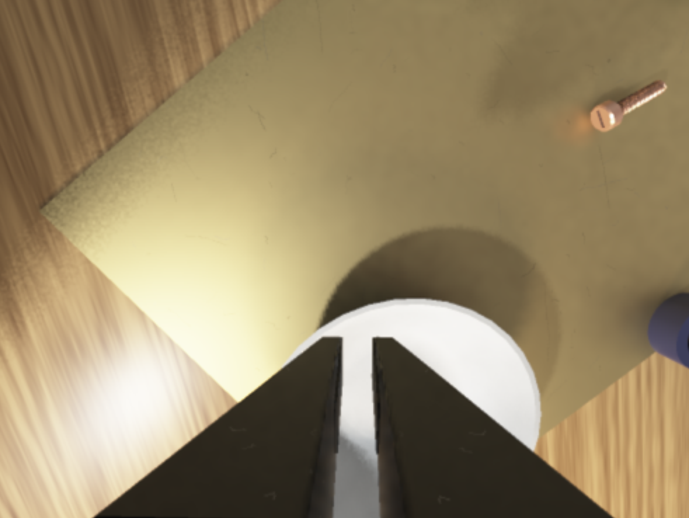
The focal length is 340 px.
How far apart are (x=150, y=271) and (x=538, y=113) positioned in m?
0.239

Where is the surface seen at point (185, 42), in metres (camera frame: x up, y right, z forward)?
(0.110, -0.080, 0.174)

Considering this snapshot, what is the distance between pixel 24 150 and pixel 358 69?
179 mm

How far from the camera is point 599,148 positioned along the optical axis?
199mm

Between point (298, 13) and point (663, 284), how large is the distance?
0.915 ft

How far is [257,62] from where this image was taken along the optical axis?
17.7 centimetres

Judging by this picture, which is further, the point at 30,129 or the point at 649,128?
the point at 649,128

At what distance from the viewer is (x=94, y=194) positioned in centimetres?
18.6

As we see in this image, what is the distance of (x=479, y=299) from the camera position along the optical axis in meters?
0.214

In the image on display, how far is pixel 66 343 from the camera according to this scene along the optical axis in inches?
8.00

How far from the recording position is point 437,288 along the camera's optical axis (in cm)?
21.1

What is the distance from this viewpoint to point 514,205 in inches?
7.98

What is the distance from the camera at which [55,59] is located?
0.172 meters

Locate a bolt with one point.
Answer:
[613, 111]

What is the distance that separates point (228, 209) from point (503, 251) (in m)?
0.166

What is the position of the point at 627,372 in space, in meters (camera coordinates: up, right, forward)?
(-0.079, 0.199, 0.235)
